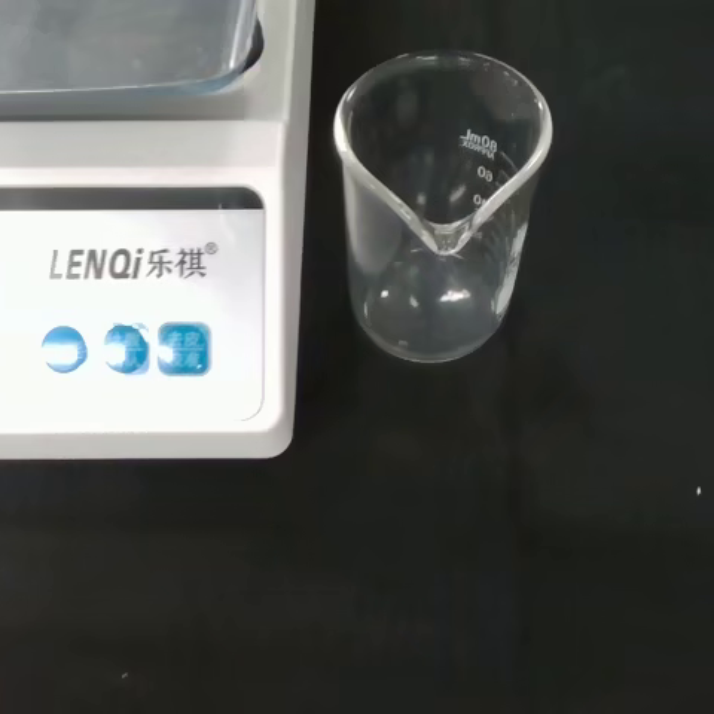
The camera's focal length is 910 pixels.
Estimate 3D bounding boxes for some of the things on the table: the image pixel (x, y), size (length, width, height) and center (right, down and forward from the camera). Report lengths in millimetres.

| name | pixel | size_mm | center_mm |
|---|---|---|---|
| clear glass beaker | [442, 155] | [53, 52, 77] | [22, -37, 254] |

